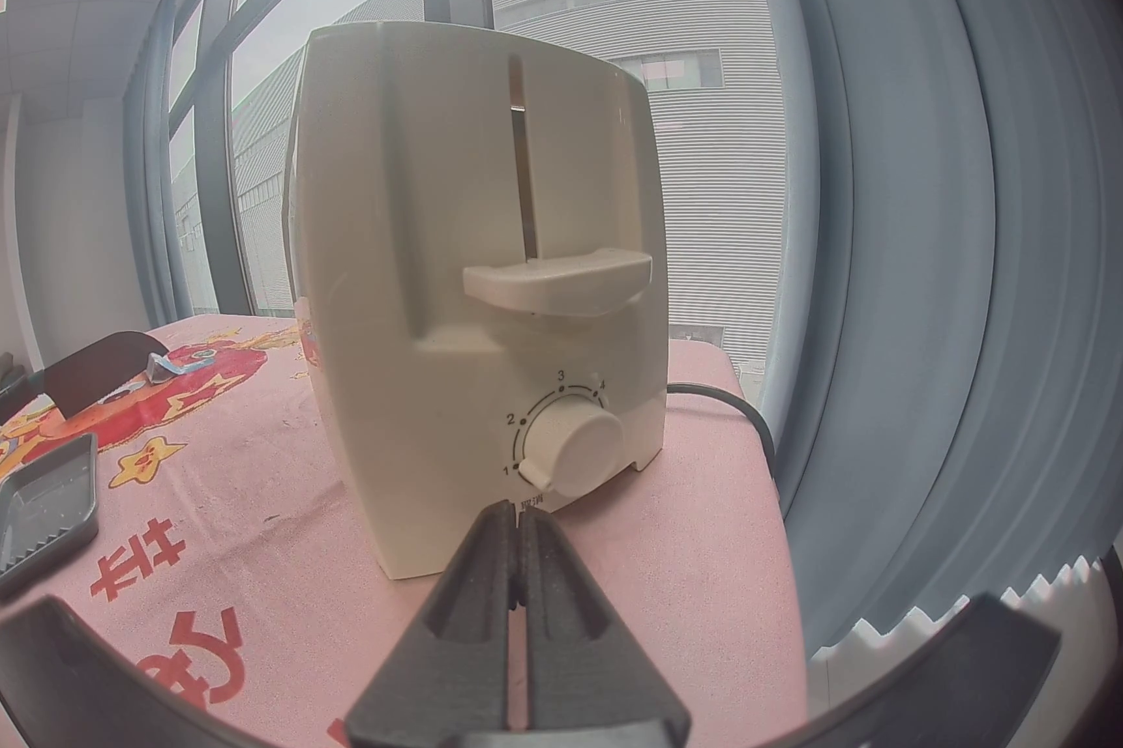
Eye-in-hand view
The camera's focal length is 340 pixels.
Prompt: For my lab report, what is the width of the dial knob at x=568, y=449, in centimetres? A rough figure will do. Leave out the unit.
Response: 3

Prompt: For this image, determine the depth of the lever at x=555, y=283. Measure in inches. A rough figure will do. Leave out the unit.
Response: 3

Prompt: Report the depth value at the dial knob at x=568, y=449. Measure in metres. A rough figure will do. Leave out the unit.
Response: 0.09

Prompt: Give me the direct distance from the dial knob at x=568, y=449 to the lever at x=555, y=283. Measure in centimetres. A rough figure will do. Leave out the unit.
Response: 5

